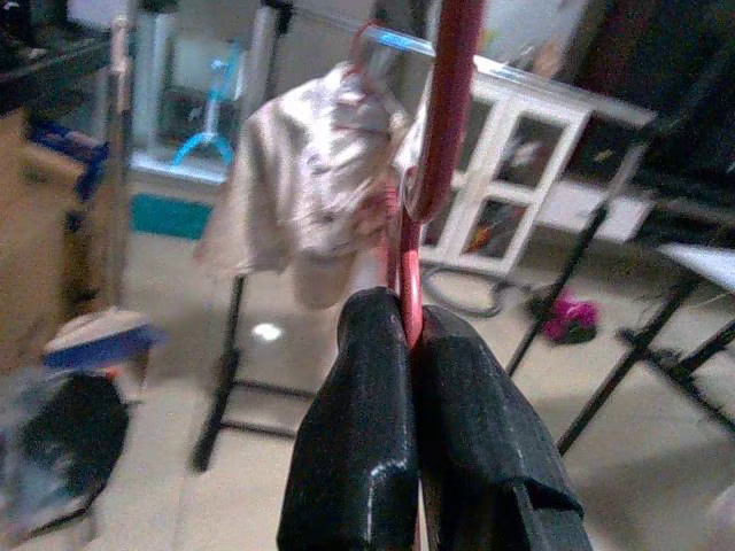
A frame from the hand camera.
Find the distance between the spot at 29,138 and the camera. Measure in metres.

Around 0.949 metres.

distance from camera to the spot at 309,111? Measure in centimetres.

Around 74.7 centimetres.

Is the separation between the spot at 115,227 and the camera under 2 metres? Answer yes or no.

Yes.

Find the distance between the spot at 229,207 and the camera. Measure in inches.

Around 29.6 inches.

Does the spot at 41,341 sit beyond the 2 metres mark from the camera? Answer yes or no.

No.

